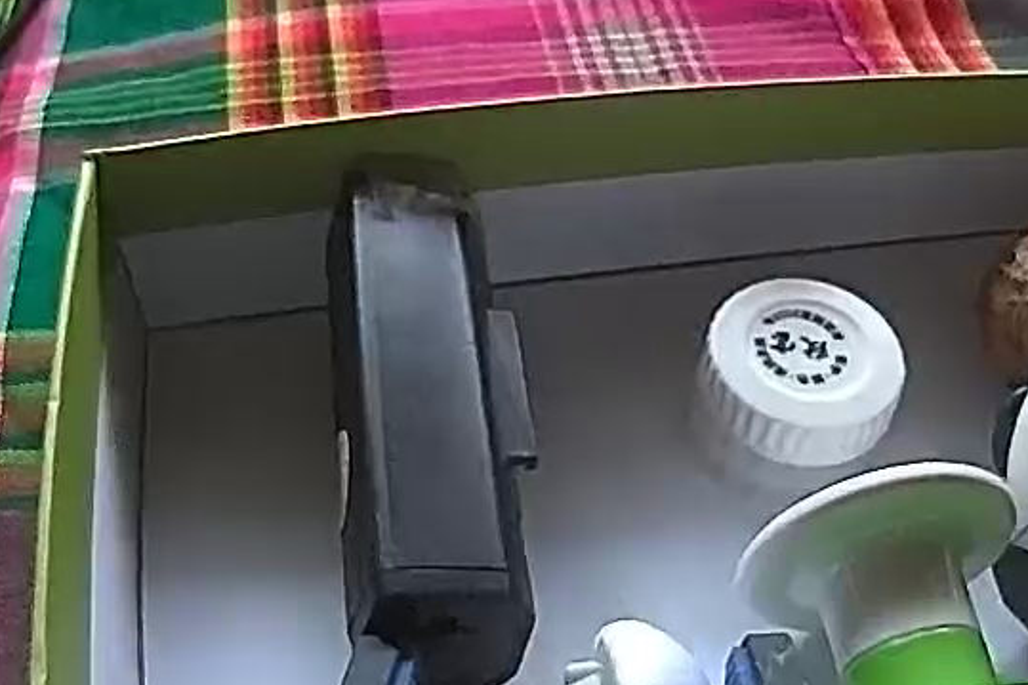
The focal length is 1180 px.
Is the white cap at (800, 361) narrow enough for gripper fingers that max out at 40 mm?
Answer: Yep
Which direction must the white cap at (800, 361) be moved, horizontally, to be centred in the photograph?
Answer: Left
